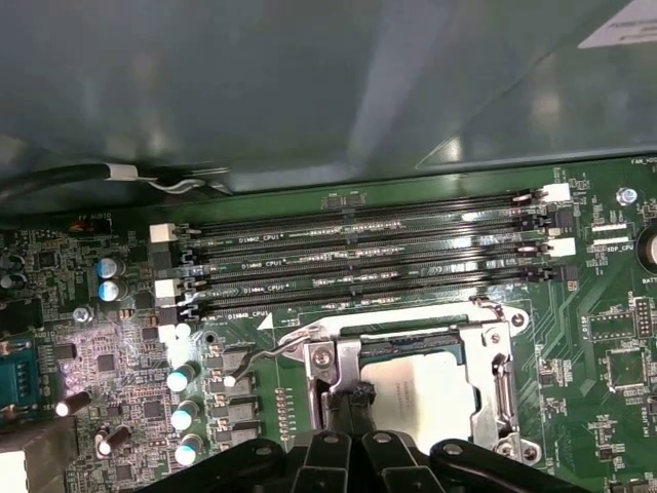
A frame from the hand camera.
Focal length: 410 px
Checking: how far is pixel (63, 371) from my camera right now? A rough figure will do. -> 16 cm
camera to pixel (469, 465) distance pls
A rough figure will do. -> 10 cm
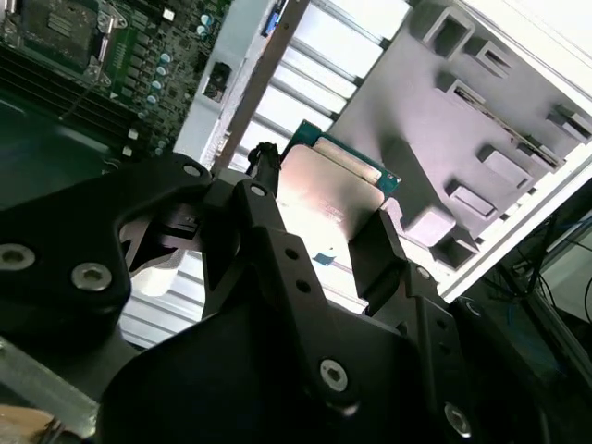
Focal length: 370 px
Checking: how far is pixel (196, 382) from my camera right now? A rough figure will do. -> 6 cm
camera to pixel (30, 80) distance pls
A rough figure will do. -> 34 cm
